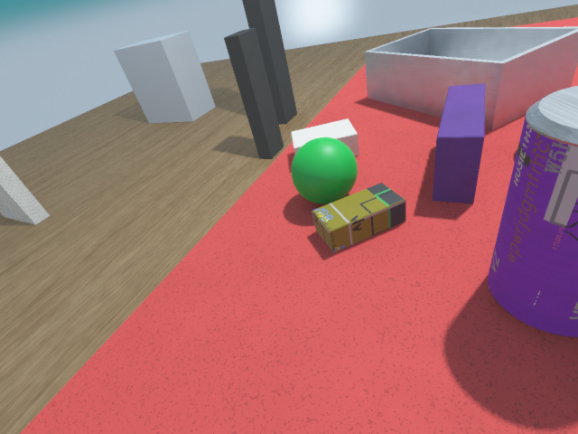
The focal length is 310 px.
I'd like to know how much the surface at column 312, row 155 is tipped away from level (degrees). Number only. 34
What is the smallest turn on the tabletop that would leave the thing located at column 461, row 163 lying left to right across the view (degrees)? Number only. 64
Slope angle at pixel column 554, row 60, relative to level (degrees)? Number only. 90
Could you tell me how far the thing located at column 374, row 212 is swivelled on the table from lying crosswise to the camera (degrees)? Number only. 21
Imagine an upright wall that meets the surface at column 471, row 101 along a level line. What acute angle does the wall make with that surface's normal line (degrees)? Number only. 0
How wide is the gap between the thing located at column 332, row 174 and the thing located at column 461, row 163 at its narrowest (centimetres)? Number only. 7
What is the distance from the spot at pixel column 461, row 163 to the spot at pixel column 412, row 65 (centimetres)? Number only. 24
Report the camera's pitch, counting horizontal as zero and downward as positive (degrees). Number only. 36
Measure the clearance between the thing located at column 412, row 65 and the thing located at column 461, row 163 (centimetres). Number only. 3
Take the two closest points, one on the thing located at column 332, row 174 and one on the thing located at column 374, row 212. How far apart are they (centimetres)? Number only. 1
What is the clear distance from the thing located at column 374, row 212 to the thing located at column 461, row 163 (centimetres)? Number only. 4
